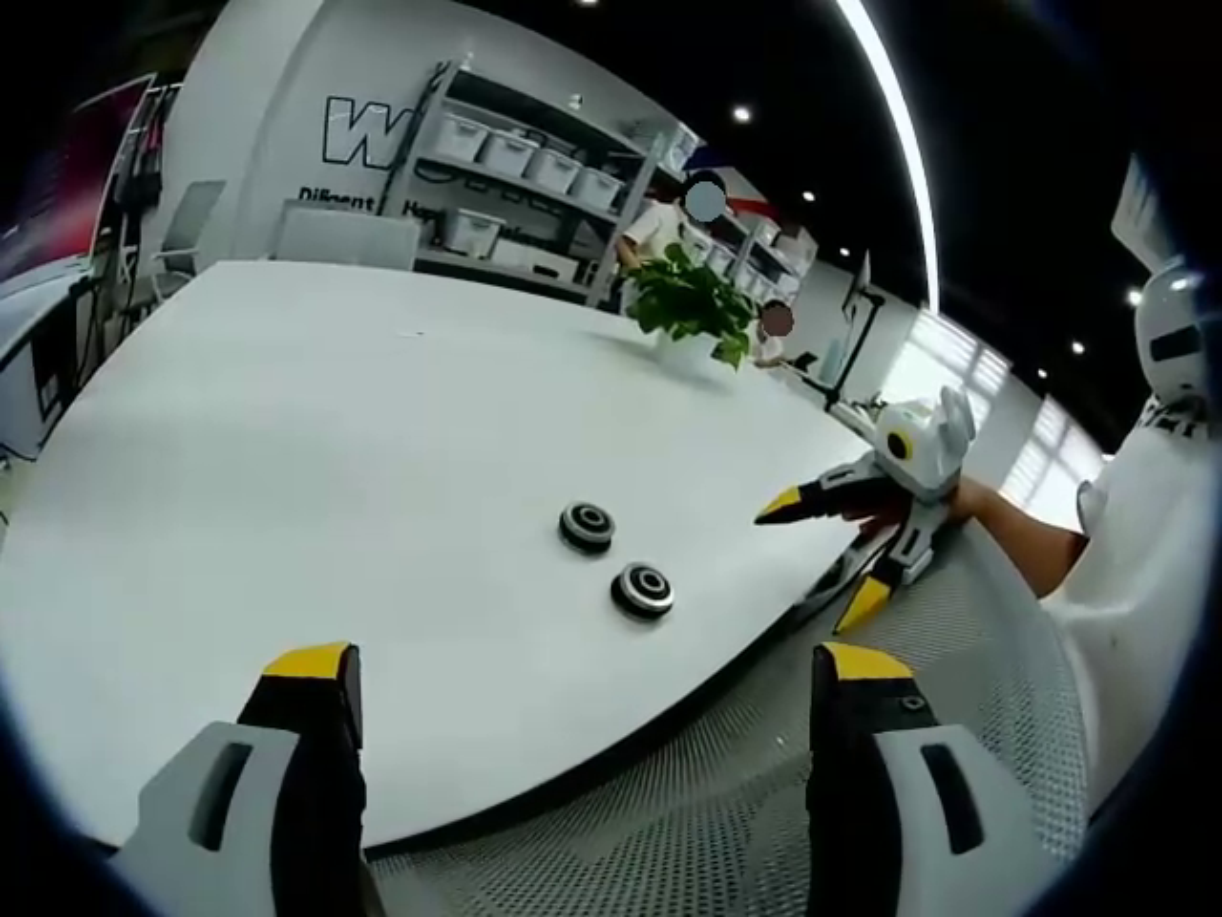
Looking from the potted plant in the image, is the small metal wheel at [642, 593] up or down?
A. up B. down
B.
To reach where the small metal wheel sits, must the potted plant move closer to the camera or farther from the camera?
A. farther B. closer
B.
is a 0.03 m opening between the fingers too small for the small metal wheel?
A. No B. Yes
B.
